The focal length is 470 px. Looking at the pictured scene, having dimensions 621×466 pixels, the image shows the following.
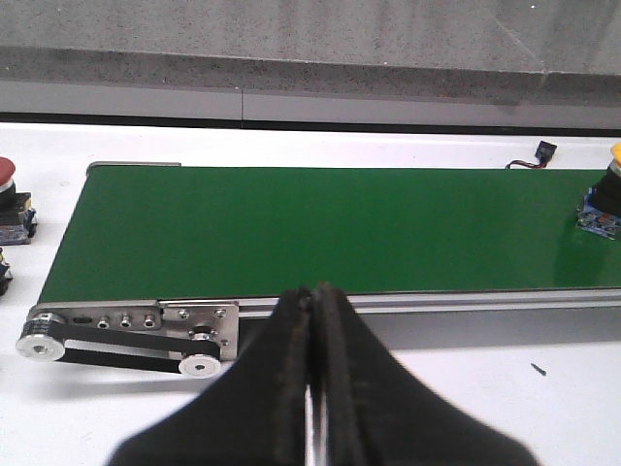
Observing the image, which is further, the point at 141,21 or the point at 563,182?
the point at 141,21

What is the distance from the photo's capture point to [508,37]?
668mm

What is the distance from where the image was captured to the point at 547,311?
1.404 ft

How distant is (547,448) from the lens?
33.6 cm

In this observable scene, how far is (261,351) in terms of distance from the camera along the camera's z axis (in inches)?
3.27

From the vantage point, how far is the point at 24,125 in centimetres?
56.6

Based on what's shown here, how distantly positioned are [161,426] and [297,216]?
0.331 m

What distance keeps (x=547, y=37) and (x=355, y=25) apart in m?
0.279

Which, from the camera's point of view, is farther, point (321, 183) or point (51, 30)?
point (51, 30)

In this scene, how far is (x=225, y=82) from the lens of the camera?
56.0 centimetres

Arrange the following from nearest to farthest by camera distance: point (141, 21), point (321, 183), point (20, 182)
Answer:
point (321, 183) < point (20, 182) < point (141, 21)

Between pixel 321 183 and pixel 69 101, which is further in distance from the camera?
pixel 69 101

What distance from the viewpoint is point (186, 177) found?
416mm

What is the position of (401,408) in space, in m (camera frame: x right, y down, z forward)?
(0.012, 0.027, 0.065)

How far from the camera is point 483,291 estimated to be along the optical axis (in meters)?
0.349

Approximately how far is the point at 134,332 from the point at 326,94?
381 millimetres

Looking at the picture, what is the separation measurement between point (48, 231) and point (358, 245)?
291mm

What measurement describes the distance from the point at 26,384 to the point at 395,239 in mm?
287

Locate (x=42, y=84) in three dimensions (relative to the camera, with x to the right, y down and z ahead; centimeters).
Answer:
(-31.0, -14.5, 55.2)

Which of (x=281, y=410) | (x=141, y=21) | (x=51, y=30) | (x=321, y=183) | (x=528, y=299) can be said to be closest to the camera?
(x=281, y=410)

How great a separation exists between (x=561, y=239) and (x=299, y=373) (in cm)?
37.9

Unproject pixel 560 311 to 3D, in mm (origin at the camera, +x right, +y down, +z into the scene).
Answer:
(222, 89, 429)

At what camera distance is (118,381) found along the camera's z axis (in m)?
0.345
